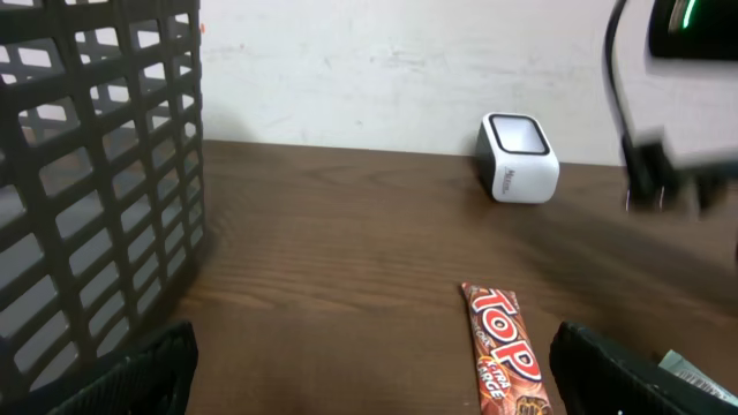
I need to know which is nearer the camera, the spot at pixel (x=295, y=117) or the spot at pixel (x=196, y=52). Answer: The spot at pixel (x=196, y=52)
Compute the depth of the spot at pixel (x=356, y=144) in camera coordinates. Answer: 62.0 centimetres
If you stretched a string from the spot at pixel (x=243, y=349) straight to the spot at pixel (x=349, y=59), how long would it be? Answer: 42.6 centimetres
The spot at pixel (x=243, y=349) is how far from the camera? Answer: 28.1 centimetres
